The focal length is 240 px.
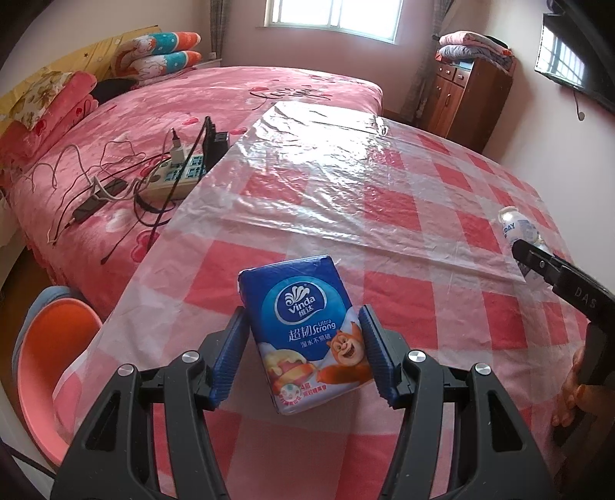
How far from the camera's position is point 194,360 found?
7.2 centimetres

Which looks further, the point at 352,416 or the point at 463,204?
the point at 463,204

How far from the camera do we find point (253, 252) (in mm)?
168

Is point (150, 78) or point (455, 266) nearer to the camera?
point (455, 266)

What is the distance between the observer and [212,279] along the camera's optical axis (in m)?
0.15

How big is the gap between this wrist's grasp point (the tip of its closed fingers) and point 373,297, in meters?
0.05

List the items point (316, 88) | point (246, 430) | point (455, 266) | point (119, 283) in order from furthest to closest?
point (316, 88) > point (119, 283) > point (455, 266) > point (246, 430)

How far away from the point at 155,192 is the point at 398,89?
257.2 cm

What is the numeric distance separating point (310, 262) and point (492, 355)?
161mm

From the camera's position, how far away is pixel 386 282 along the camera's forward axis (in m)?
0.16

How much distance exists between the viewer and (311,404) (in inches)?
3.34

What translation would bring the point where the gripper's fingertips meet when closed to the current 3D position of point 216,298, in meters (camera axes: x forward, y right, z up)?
(0.011, -0.056, 0.005)

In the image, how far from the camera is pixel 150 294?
134 millimetres

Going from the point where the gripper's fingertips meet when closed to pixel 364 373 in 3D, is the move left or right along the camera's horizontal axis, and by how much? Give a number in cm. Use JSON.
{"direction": "right", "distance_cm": 2.8}

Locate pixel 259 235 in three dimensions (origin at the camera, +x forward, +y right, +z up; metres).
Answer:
(0.178, -0.034, 0.012)

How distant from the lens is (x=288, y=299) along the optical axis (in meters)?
0.11

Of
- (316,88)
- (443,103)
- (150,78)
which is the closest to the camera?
(316,88)

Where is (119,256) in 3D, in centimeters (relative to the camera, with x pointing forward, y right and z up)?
(25.0, -25.1, -0.7)

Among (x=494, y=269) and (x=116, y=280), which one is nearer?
(x=494, y=269)

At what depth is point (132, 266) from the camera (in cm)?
24.0

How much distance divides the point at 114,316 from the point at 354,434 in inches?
6.54

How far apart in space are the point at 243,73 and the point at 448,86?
1.47m

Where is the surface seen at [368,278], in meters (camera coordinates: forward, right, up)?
(0.163, 0.045, -0.019)

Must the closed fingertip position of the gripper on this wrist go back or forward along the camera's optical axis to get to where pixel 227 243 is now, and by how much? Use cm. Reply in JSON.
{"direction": "forward", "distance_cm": 3.9}

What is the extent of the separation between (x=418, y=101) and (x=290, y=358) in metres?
2.67

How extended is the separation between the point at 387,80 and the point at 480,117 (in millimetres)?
1265

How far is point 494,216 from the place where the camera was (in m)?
0.24
